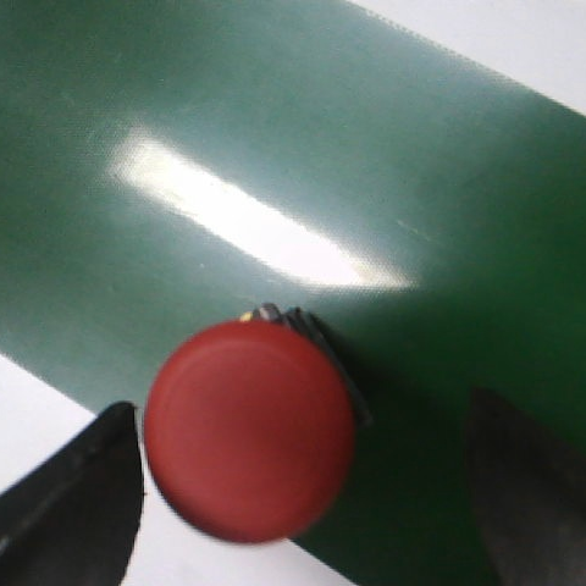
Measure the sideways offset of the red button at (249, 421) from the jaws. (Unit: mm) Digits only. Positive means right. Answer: -11
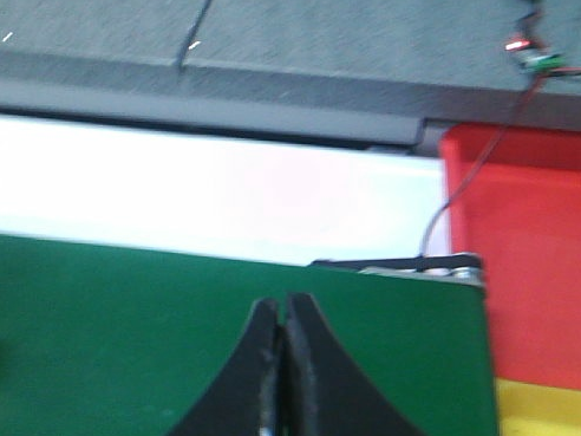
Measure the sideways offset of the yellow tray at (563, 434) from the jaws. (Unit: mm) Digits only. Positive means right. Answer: +180
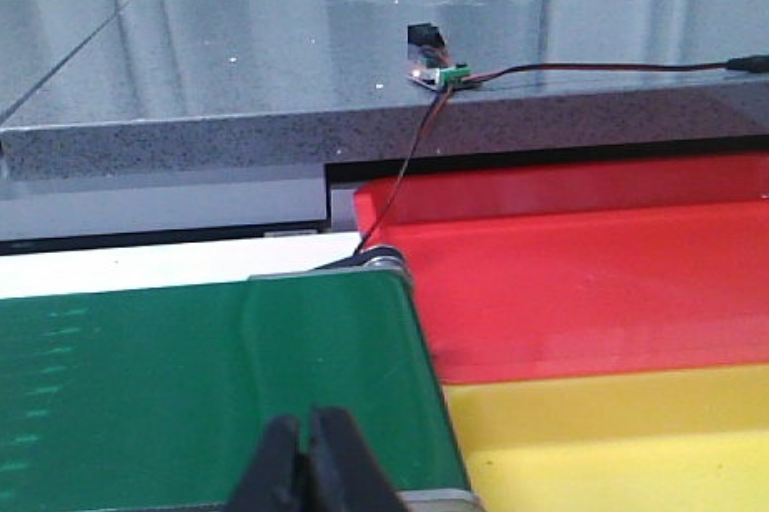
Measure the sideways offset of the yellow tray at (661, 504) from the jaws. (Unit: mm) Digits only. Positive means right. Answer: +146
